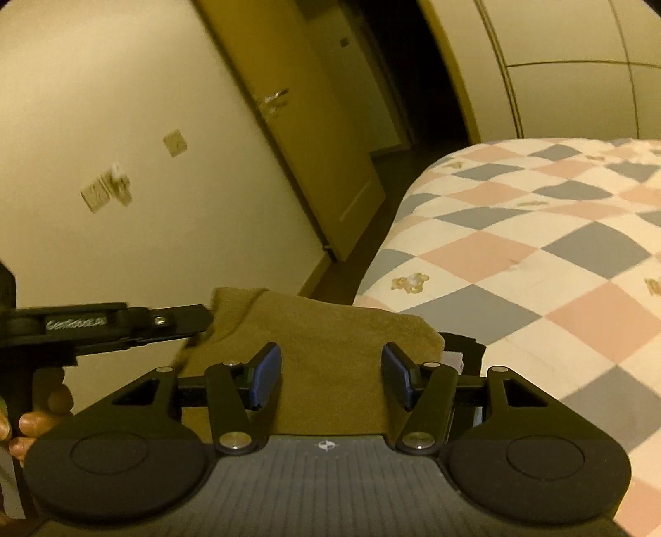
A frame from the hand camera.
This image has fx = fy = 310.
**Could you estimate how far the surface at 216,156 is from the camera?**
1171mm

**Could you estimate how far the surface at 443,214 is from the camera?**
668mm

**Could you estimate how far the surface at 437,239 is from the camera?**
597mm

